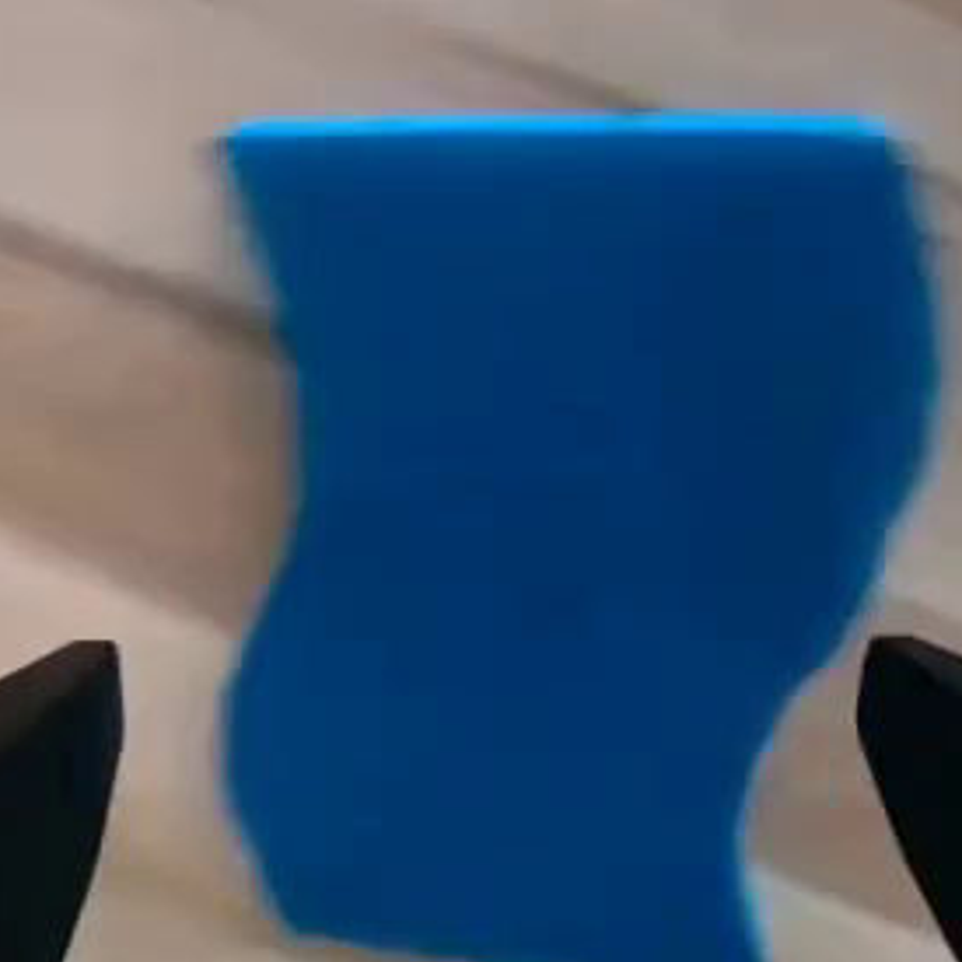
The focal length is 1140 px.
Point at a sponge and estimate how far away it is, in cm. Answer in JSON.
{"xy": [575, 522], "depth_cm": 13.2}
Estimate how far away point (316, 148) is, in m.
0.12
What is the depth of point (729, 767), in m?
0.14
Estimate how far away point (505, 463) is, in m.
0.13
